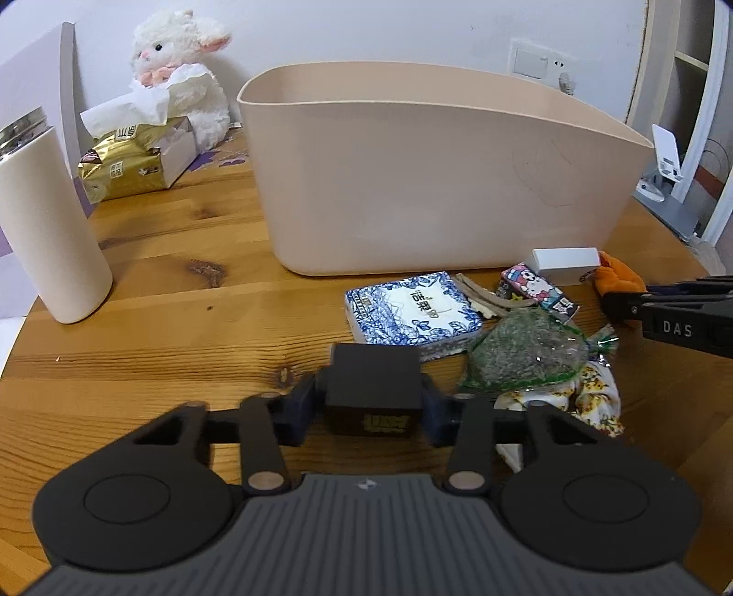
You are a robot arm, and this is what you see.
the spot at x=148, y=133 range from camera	29.9 centimetres
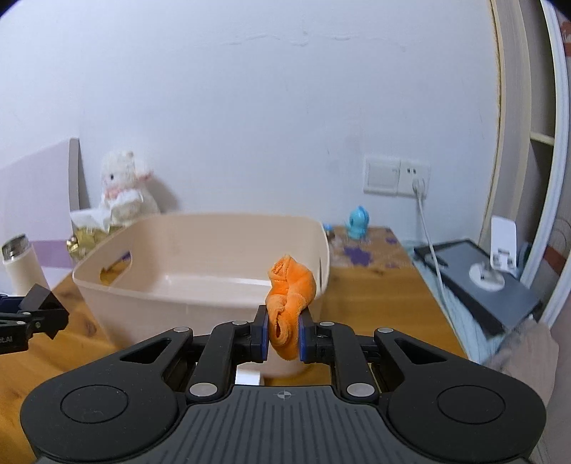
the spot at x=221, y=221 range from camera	39.4 centimetres
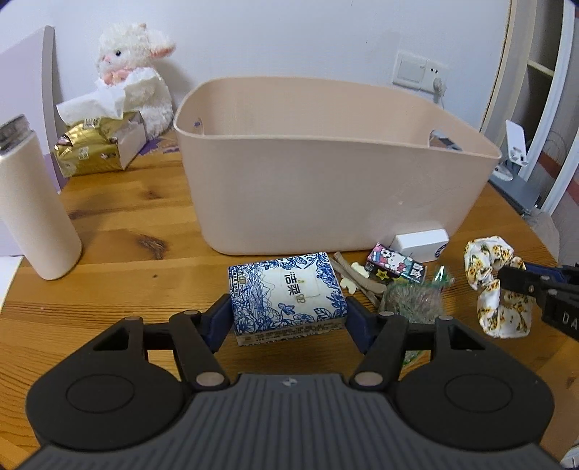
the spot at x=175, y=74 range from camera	45.0 centimetres
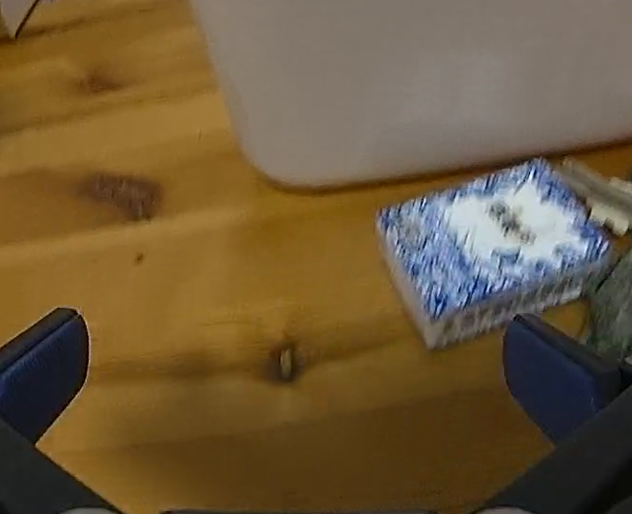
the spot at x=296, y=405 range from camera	21.4 centimetres
